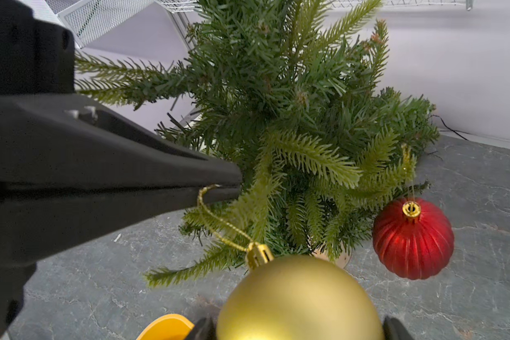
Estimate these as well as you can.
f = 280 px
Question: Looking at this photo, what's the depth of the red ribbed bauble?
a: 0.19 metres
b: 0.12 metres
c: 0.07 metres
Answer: a

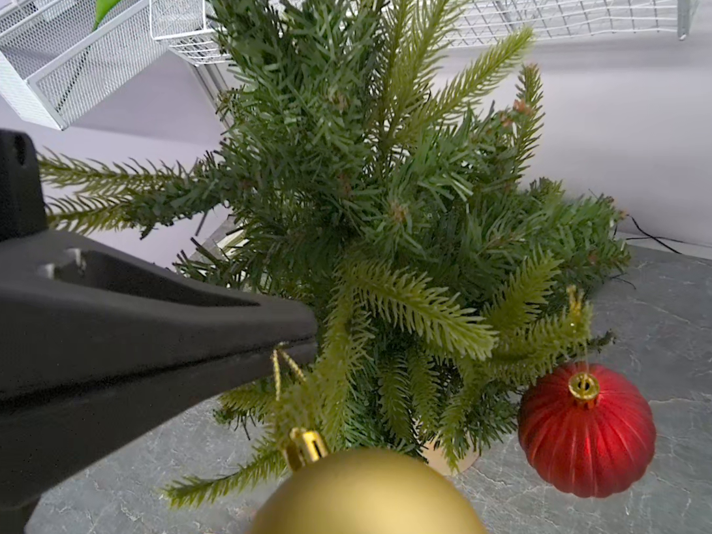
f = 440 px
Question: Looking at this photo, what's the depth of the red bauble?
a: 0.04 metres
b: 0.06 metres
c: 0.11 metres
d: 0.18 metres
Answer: d

